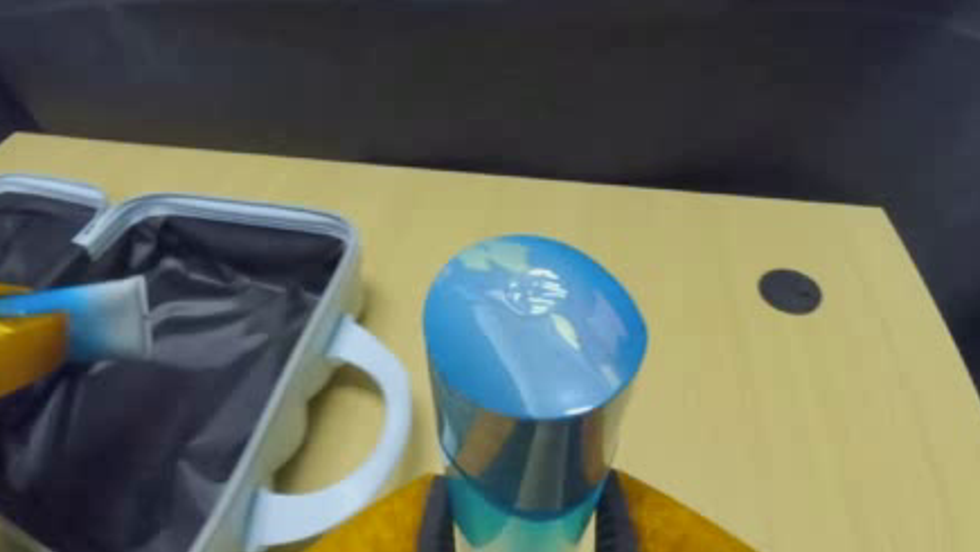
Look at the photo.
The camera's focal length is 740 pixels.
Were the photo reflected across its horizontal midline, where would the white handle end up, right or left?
left
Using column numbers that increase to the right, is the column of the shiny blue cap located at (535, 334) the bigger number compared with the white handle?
yes
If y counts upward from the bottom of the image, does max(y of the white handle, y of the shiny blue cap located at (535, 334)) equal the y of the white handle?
no
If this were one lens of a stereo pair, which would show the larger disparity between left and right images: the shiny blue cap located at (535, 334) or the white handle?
the shiny blue cap
